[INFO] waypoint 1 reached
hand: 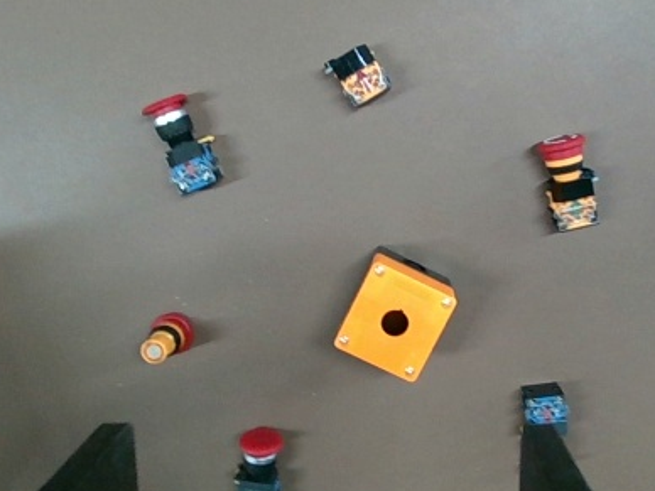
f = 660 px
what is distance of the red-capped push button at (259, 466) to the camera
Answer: 59.2 centimetres
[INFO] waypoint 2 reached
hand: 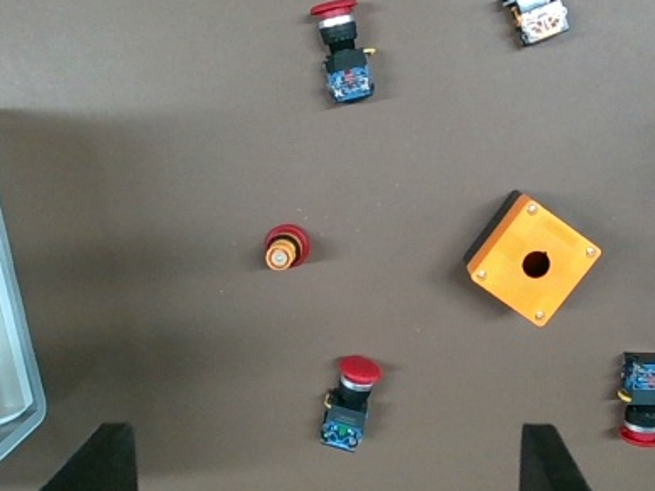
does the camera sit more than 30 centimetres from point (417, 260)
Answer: Yes
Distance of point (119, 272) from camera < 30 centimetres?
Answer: No
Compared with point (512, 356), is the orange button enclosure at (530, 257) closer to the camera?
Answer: Yes
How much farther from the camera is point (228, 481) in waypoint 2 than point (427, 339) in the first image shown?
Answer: 11.9 centimetres
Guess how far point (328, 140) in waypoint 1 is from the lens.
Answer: 55.2 centimetres
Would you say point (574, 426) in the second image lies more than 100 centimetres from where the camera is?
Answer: No
